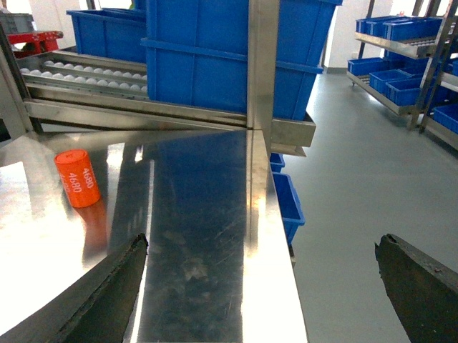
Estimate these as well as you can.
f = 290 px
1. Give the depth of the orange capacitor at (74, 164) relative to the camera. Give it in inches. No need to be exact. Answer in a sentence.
The orange capacitor at (74, 164) lies at roughly 17 inches from the camera.
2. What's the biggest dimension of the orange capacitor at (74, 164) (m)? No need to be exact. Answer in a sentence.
The estimate for the length of the orange capacitor at (74, 164) is 0.09 metres.
